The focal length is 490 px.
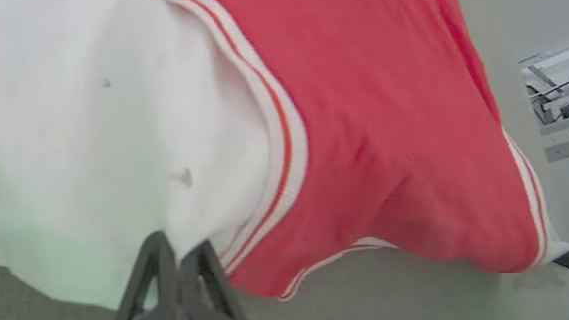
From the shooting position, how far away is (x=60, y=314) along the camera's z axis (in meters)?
0.142

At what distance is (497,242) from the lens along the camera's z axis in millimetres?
323

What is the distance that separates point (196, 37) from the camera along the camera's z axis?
0.477 feet

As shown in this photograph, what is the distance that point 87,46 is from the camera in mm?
129

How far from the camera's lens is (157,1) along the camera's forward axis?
143 mm

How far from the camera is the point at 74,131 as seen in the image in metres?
0.118

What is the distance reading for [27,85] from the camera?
0.388ft
